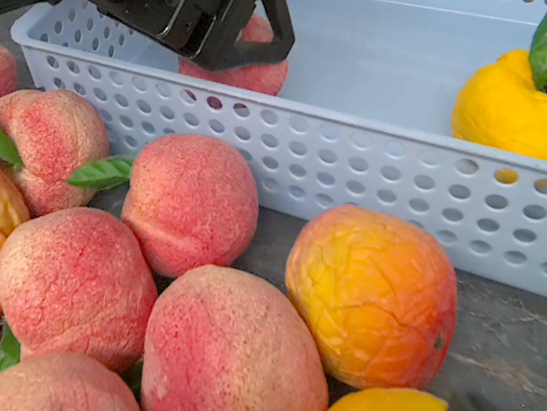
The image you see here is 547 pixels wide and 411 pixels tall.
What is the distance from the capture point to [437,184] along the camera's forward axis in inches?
10.53

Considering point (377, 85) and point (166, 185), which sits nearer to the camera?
point (166, 185)

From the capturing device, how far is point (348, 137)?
266mm

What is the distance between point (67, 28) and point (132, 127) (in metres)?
0.082

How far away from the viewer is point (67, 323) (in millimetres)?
216

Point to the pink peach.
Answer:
[237,75]

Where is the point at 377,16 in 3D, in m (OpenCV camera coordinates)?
(0.080, -0.141, 0.447)

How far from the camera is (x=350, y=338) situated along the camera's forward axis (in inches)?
8.99

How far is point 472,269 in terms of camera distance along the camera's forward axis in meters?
0.299

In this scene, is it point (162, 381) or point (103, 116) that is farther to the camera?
point (103, 116)

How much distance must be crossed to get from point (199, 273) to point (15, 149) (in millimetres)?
122

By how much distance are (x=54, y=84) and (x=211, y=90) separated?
10.9 centimetres

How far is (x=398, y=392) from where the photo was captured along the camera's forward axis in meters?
0.207

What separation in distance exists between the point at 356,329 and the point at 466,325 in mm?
85

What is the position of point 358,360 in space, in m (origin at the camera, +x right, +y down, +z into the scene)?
(0.029, 0.051, 0.231)

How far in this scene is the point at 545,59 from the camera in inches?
11.69

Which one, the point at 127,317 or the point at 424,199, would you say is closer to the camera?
the point at 127,317

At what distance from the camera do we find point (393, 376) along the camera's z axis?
232mm
